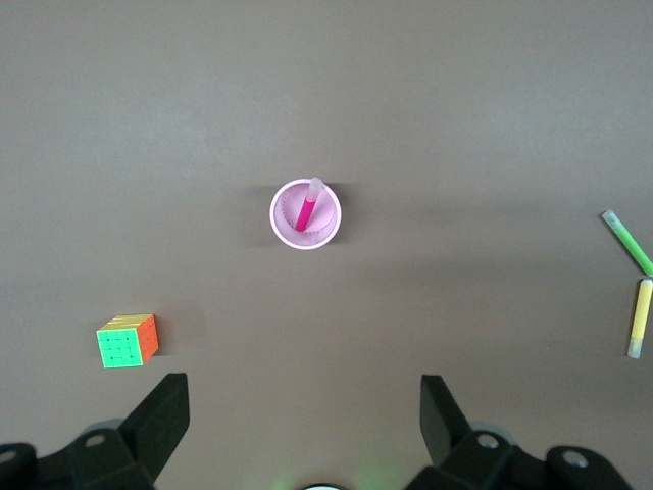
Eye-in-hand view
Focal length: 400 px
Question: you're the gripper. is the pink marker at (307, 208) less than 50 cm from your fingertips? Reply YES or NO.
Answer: YES.

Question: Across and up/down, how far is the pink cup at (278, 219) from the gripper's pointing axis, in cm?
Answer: 6 left and 7 up

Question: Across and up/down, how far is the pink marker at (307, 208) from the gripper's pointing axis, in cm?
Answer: 2 left and 8 up

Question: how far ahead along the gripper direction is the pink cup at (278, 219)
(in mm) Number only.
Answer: 372

